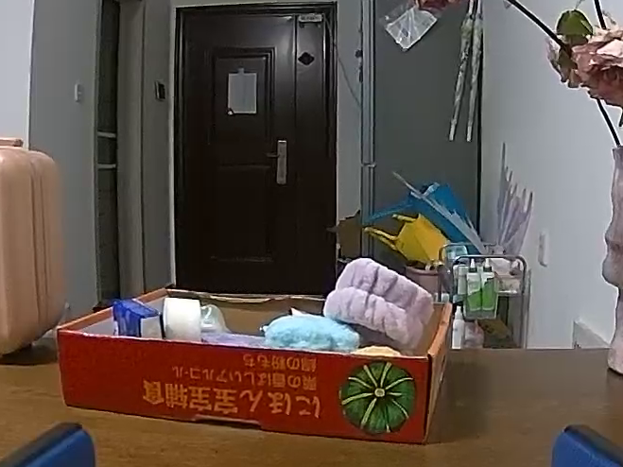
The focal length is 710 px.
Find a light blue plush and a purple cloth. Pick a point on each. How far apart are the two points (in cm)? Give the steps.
Light blue plush: pixel (301, 331), depth ≈ 59.7 cm
Purple cloth: pixel (379, 301), depth ≈ 61.3 cm
Offset across the image ≈ 7.2 cm
Depth offset = 61.3 - 59.7 = 1.6 cm
Total distance = √(offset across the image² + depth offset²) = √(7.2² + 1.6²) = 7.4 cm
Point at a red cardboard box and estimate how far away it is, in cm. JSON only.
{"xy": [274, 390], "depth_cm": 55.3}
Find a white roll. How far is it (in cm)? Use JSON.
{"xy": [180, 314], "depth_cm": 61.8}
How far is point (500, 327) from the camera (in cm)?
232.6
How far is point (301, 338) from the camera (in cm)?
59.4
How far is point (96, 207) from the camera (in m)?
3.882
